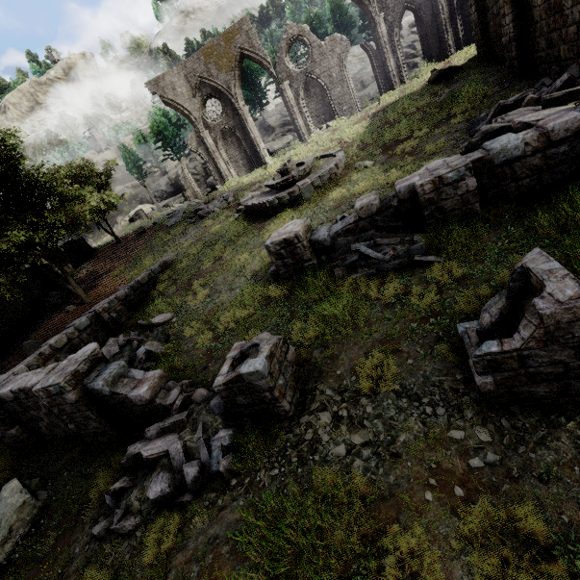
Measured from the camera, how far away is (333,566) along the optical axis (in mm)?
3577

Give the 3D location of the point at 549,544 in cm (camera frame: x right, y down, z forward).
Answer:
(290, 285, 340)

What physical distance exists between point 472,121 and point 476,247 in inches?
297

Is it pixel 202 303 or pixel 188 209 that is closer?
pixel 202 303

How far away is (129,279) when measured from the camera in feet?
64.5

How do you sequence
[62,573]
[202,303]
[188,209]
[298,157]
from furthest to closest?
[188,209] → [298,157] → [202,303] → [62,573]

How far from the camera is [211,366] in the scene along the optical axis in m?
8.99

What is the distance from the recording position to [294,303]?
9.38 metres

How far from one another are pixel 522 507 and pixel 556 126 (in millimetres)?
7737

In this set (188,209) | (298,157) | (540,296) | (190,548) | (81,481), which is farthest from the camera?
(188,209)

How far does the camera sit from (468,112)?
43.6ft

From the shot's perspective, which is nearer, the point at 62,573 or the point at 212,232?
the point at 62,573

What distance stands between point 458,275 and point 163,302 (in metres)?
11.6

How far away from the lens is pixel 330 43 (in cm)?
2354

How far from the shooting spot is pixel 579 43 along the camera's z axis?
9.81 m

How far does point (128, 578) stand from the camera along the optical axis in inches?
187

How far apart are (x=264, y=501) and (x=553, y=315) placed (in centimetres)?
484

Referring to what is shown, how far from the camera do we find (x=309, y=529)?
3927 mm

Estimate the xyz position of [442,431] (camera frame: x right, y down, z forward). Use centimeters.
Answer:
(240, 222, 479)

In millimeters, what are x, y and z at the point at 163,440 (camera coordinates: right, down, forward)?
(-2745, 3246, 6567)

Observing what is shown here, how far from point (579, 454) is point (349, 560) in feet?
10.7

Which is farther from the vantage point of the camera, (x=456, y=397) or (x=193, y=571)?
(x=456, y=397)

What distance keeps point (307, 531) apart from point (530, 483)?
116 inches
